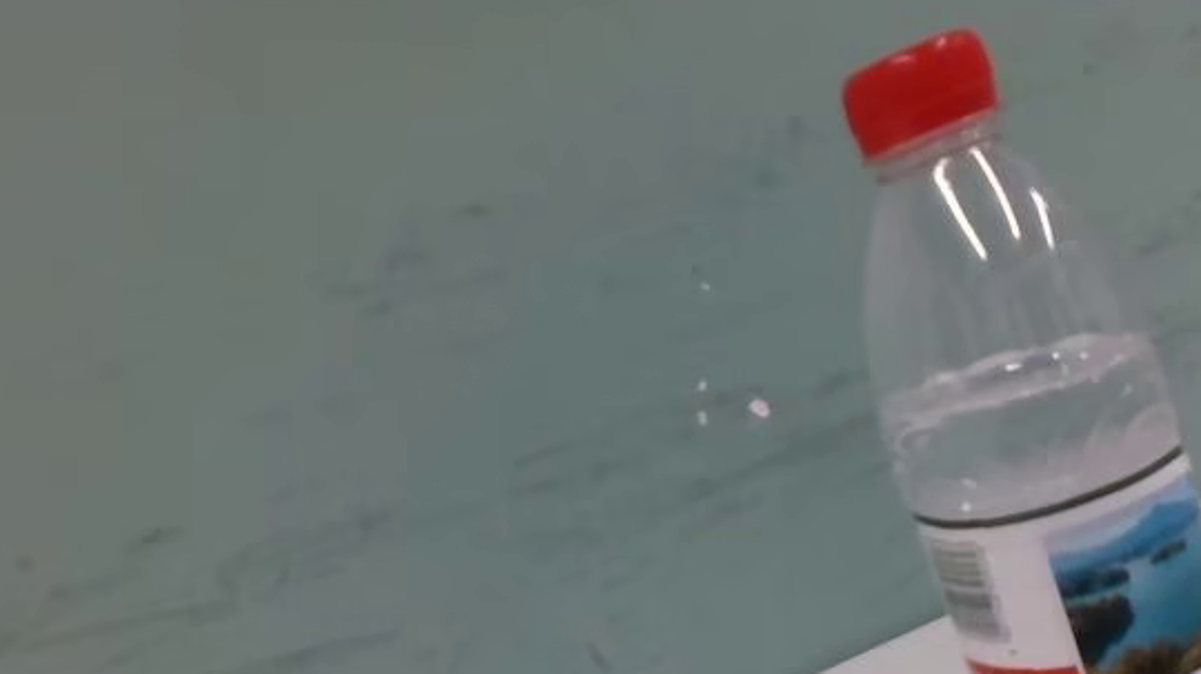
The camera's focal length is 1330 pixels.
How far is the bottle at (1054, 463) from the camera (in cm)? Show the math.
Actual size ≈ 6.1 cm
Edges: (909, 506), (1177, 427)
Apparent size = √((1177 - 909)² + (506 - 427)²) = 279 px
Depth = focal length · actual size / apparent size = 1330 · 6.1 / 279 = 29.1 cm
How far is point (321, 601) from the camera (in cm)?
54.1
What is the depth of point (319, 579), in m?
0.54
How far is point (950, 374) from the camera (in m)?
0.29
